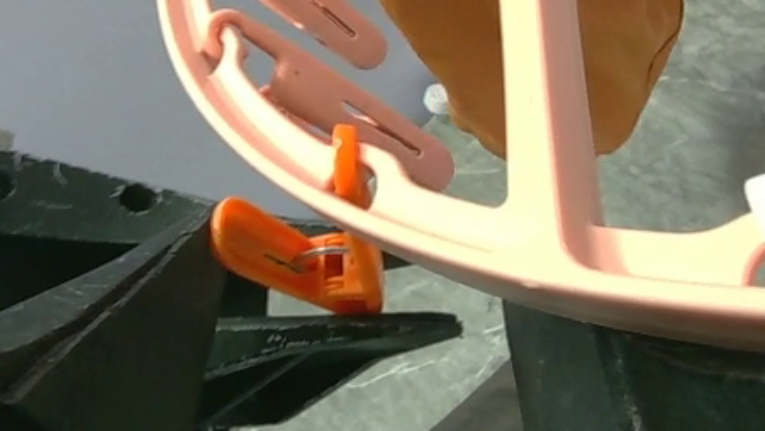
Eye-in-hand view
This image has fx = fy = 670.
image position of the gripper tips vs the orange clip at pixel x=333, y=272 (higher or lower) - higher
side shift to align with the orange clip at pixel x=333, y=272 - 0.6cm left
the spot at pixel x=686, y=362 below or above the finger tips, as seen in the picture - below
